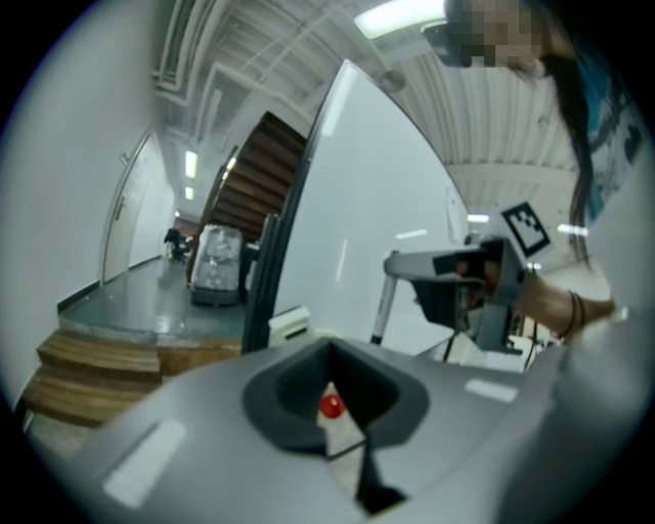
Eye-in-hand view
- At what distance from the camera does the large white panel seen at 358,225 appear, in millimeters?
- 316 mm.
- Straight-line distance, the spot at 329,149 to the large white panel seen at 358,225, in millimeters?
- 167 mm.
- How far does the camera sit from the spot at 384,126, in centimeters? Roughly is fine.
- 36 cm.
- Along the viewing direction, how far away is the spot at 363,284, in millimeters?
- 333 mm.
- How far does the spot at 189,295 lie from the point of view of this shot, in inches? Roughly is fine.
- 75 in.
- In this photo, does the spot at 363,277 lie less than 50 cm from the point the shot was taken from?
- Yes.
